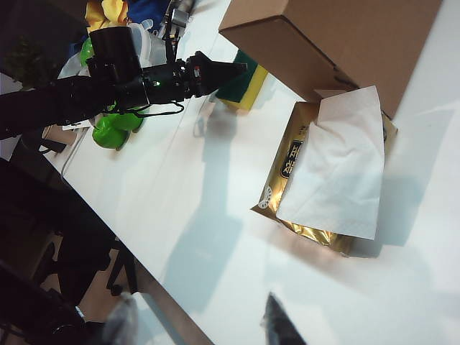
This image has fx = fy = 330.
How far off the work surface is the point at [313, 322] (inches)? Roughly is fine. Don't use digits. zero inches
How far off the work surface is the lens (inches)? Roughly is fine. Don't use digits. twelve inches
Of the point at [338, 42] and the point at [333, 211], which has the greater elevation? the point at [338, 42]
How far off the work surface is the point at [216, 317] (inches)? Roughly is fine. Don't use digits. zero inches
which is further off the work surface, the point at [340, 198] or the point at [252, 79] the point at [340, 198]
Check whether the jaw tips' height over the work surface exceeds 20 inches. no
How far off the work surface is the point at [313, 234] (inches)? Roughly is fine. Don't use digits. two inches
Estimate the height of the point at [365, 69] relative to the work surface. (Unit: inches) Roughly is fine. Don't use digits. three inches
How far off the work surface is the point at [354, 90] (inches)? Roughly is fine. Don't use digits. three inches
